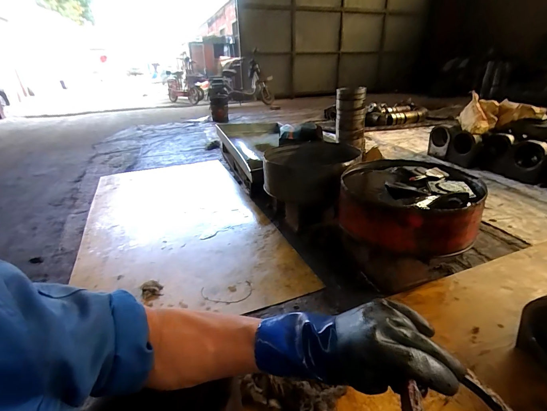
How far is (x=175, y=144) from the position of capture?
2.55 meters

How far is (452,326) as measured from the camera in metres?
1.00

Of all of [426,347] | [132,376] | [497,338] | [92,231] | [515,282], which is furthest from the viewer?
[92,231]

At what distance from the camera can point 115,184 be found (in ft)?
6.27

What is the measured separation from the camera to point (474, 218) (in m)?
1.02

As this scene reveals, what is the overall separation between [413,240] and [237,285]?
693 millimetres

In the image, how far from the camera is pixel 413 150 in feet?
8.29

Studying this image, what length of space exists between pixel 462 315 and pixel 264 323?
966 millimetres

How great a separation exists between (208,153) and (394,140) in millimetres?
1653

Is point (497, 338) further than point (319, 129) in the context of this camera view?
No

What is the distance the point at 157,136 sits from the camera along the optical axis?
2.62 meters

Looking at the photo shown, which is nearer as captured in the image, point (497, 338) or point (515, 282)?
point (497, 338)

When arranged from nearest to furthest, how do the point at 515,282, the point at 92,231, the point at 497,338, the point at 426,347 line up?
the point at 426,347, the point at 497,338, the point at 515,282, the point at 92,231

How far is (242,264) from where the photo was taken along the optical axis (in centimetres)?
134.7

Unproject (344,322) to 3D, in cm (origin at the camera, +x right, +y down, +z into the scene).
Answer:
(8.4, 13.7, 35.0)

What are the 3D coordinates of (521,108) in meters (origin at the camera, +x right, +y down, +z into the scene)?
(1.685, -0.655, 2.026)

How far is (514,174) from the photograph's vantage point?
194.9 cm

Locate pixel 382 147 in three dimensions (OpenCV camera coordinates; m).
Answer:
(0.931, -0.497, 2.552)

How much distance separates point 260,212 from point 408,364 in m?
1.46

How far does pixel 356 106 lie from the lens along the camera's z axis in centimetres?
177.2

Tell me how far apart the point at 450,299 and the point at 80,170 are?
248.0cm

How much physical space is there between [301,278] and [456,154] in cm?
179.5

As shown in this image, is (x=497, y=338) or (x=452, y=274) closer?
(x=497, y=338)
